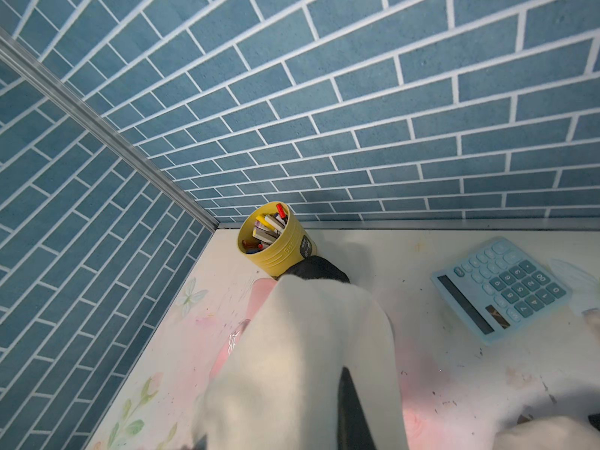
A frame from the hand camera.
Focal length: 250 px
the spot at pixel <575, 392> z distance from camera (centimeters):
26
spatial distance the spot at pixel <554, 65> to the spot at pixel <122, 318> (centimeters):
99
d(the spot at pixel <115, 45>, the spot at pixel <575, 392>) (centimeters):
83
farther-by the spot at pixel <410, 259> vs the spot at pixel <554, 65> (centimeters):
21
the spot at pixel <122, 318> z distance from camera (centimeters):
74
